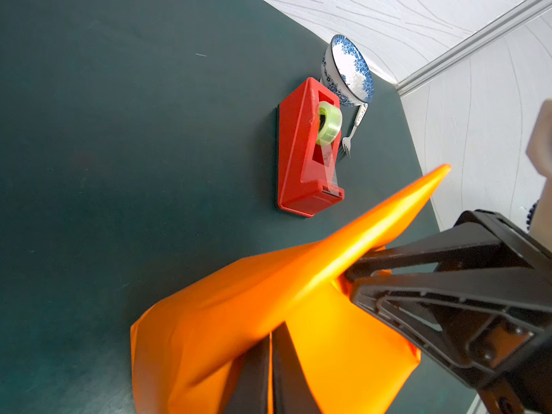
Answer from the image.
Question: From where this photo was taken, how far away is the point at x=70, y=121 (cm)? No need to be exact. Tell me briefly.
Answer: In camera coordinates, the point at x=70, y=121 has a depth of 18 cm.

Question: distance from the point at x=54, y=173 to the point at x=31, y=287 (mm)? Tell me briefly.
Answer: The estimated distance from the point at x=31, y=287 to the point at x=54, y=173 is 76 mm.

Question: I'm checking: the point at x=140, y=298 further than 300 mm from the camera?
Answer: No.

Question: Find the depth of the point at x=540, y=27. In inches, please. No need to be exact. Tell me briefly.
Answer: The range from the camera to the point at x=540, y=27 is 20 in.

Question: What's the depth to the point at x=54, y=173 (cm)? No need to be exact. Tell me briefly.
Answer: Measured from the camera, the point at x=54, y=173 is 17 cm away.

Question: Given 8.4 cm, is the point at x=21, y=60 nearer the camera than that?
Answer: No.

